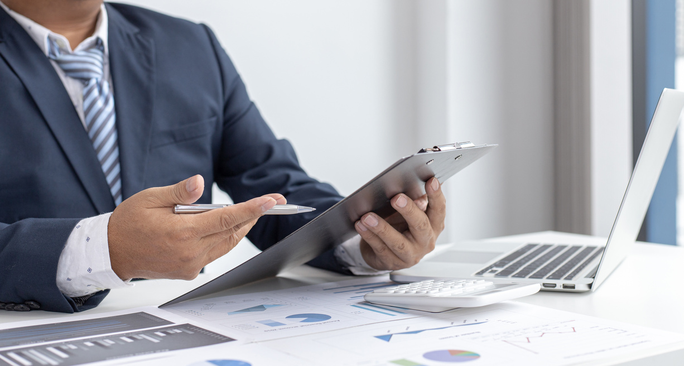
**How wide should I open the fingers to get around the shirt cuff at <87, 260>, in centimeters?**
roughly 6.6cm

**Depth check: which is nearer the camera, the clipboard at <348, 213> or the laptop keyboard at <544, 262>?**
the clipboard

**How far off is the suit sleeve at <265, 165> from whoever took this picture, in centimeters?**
roughly 112.6cm

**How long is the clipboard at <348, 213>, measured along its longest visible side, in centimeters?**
roughly 32.7cm

